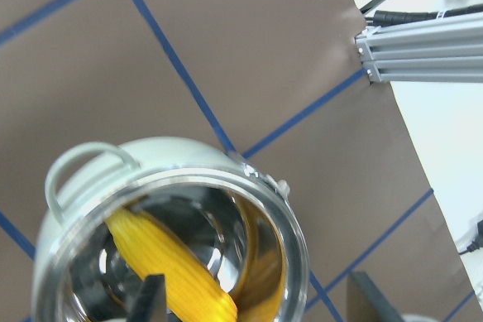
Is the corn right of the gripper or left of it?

left

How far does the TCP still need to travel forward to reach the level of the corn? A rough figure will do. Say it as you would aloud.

one hundred eighty-three millimetres

